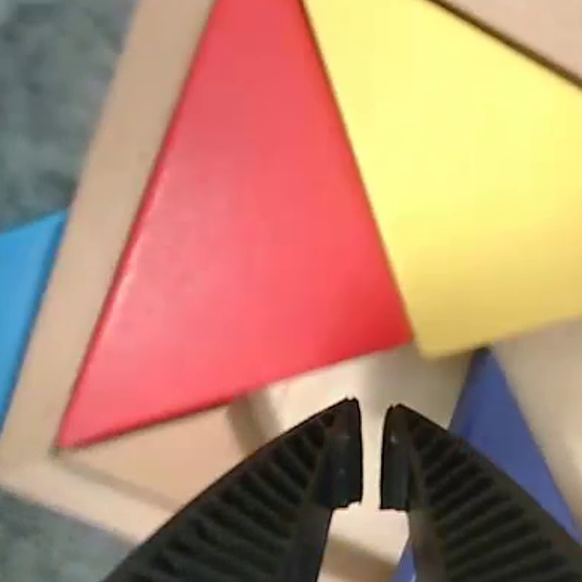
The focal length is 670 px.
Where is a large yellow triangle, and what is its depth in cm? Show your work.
Pixel: (533, 206)
Edges: (419, 343), (570, 83)
Apparent size = √((570 − 419)² + (343 − 83)²) = 301 px
Real size ≈ 4.8 cm
Depth = focal length × real size ÷ apparent size = 670 × 4.8 ÷ 301 = 10.7 cm
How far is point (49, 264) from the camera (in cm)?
11.9
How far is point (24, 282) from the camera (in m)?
0.119
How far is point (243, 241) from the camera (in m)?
0.113
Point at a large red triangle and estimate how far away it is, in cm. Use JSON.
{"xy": [255, 280], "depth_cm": 11.6}
